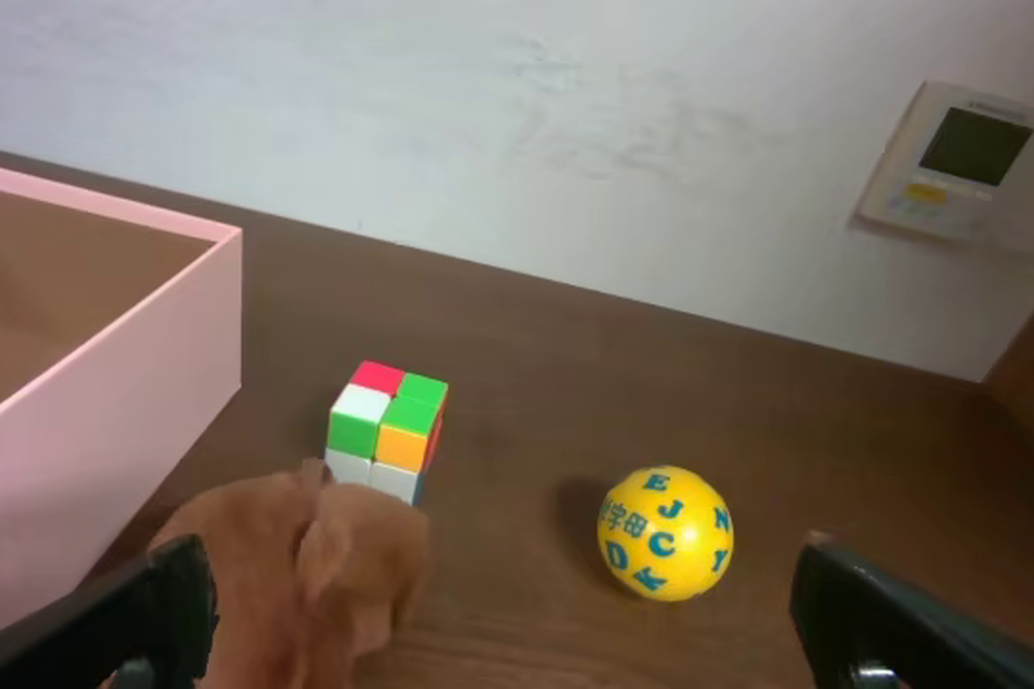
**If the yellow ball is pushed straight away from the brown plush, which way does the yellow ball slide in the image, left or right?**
right

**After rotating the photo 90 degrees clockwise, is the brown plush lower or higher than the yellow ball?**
higher

